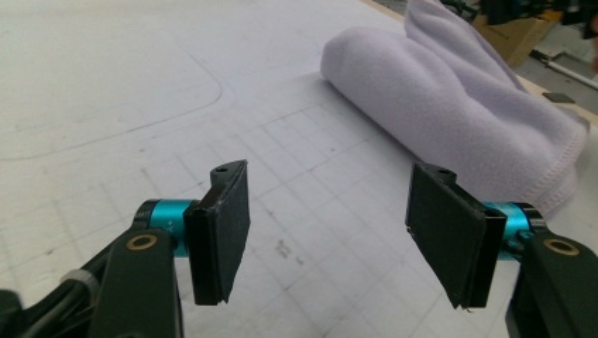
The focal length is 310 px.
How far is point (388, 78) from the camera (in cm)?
21.4
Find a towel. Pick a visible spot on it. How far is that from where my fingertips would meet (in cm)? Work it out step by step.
Where the fingertips would meet: at (325, 189), depth ≈ 11.4 cm
Towel: at (459, 106), depth ≈ 18.9 cm
Forward = object depth − fingertip depth = 18.9 − 11.4 = 7.5 cm
Right of the fingertips ≈ 8.9 cm
Down from the fingertips ≈ -4.6 cm
Straight-line distance = √(forward² + right² + down²) = √(7.5² + 8.9² + (-4.6)²) = 12.5 cm
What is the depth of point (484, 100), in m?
0.20
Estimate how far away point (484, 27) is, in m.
2.33
